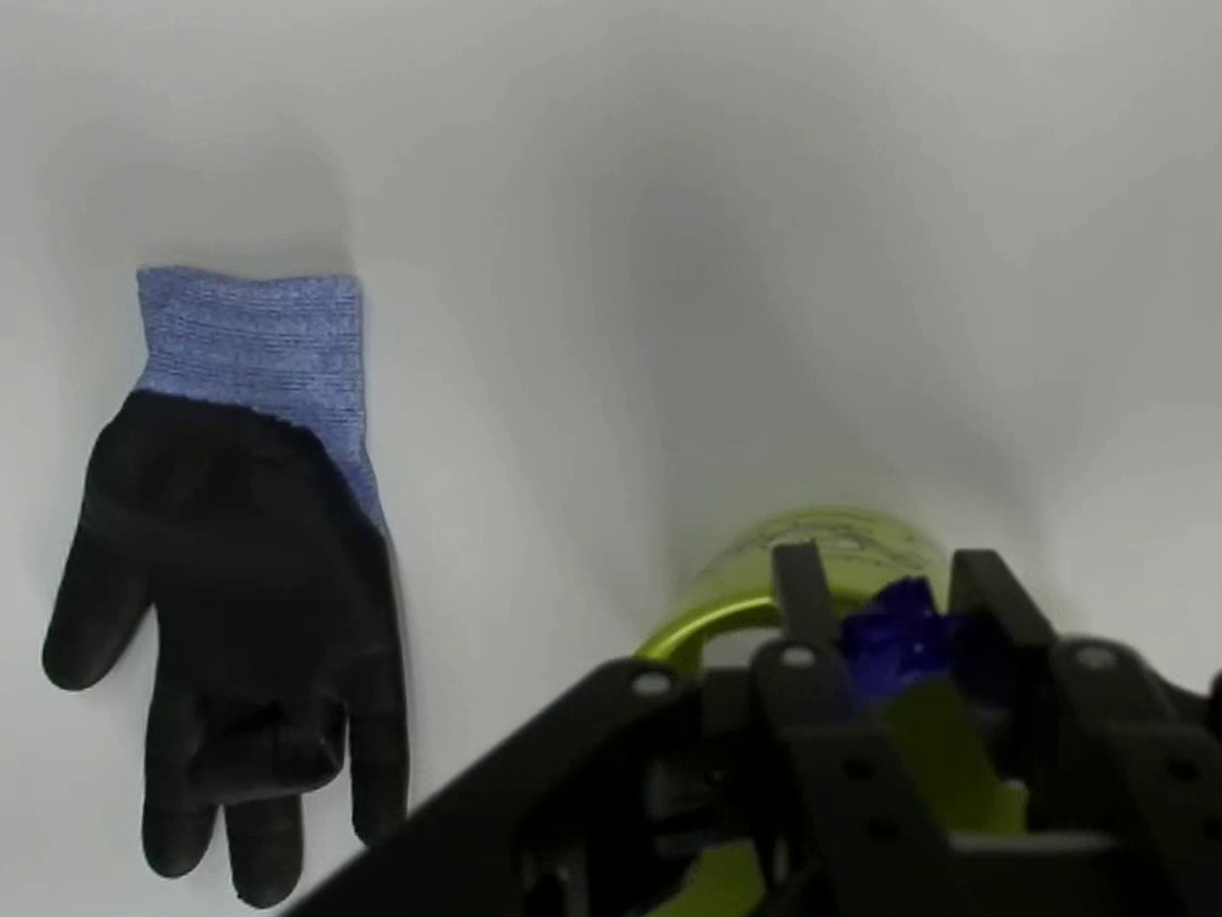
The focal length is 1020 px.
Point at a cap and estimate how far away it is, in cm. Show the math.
Pixel: (896, 637)
Opposite edges: (882, 591), (922, 679)
Size in the image = √((922 - 882)² + (679 - 591)²) = 97 px
Real size ≈ 1.7 cm
Depth = focal length × real size / size in the image = 1020 × 1.7 / 97 = 17.9 cm
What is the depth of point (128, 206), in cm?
30.7
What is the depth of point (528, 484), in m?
0.297
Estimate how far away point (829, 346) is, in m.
0.275
